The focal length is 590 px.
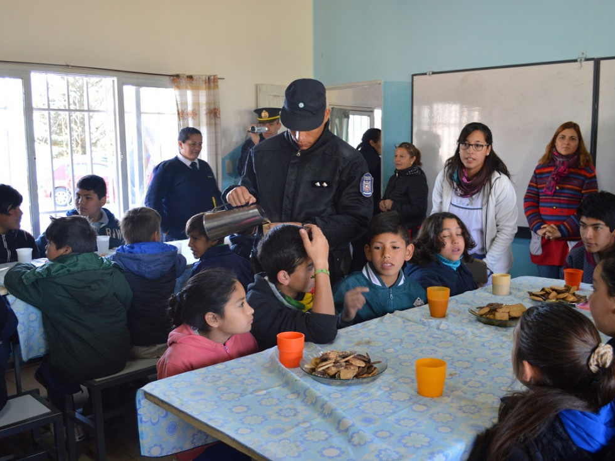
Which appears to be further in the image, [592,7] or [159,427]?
[592,7]

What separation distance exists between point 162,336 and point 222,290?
3.88ft

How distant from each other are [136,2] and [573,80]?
341cm

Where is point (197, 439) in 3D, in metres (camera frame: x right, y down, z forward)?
(-0.28, 0.54, 1.53)

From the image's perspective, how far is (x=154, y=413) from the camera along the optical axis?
1444 millimetres

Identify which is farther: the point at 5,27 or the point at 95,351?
the point at 5,27

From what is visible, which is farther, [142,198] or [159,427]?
[142,198]

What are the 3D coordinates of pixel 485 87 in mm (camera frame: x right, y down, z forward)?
(1375, -1108, 4619)

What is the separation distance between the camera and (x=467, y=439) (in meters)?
1.19

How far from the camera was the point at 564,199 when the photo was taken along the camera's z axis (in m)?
3.86

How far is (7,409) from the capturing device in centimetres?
220

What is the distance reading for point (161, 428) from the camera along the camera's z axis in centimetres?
146

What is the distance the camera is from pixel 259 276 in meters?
1.97

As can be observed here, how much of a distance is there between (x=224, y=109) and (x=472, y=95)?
7.27ft

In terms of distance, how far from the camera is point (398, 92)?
5.25 metres

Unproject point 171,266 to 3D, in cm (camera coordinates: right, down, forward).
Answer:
(-65, 17, 284)

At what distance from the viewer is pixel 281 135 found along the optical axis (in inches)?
104

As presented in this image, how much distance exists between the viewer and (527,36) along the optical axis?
4393mm

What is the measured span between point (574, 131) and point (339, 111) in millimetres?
2411

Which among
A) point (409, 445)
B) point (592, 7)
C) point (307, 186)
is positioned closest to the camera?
point (409, 445)

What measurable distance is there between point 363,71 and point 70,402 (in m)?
3.97

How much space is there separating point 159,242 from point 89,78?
8.11ft

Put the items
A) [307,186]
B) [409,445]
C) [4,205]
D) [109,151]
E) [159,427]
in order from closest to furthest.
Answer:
[409,445]
[159,427]
[307,186]
[4,205]
[109,151]
